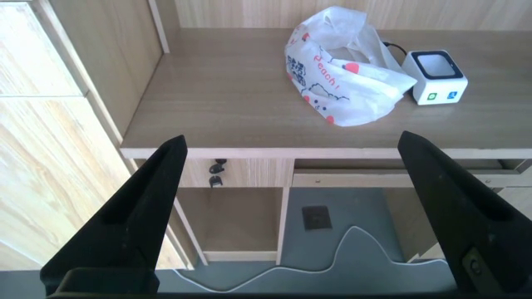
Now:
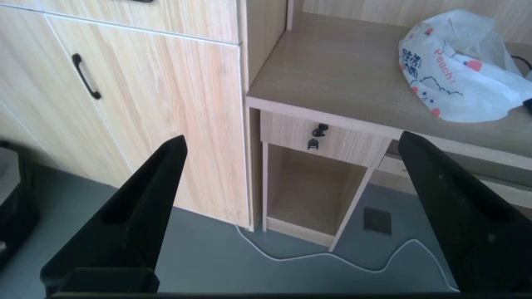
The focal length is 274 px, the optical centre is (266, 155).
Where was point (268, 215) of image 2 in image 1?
[204, 250]
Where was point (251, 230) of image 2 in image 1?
[191, 269]
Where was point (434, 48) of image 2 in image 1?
[312, 55]
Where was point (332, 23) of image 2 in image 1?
[215, 36]
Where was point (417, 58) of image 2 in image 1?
[301, 66]
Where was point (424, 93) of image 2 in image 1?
[315, 101]
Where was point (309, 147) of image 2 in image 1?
[212, 184]
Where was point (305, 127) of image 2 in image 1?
[202, 165]
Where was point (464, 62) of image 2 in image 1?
[342, 66]
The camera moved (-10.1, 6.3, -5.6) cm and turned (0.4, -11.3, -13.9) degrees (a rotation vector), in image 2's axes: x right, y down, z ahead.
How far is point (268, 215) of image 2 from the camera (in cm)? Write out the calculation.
Match in image 1: (204, 250)
Lens distortion: small
With the camera's turn undone = (204, 250) rotated by (-0.4, 11.3, 13.9) degrees = (238, 238)
Disparity in x = 238 − 268 = -30 px
Pixels from centre = 238 − 266 = -28 px
Depth = (focal length × move right − pixels from centre × move ahead) / disparity = (274 × (-10.1) − (-28) × (-5.6)) / (-30) = (-2767.4 − 156.8) / (-30) = -2924.2 / (-30) = 97.5 cm
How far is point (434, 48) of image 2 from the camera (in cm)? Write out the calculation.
Match in image 1: (312, 55)
Lens distortion: small
With the camera's turn undone = (312, 55) rotated by (-0.4, 11.3, 13.9) degrees = (394, 72)
Disparity in x = 394 − 434 = -40 px
Pixels from centre = 394 − 266 = 128 px
Depth = (focal length × move right − pixels from centre × move ahead) / disparity = (274 × (-10.1) − 128 × (-5.6)) / (-40) = (-2767.4 − (-716.8)) / (-40) = -2050.6 / (-40) = 51.3 cm
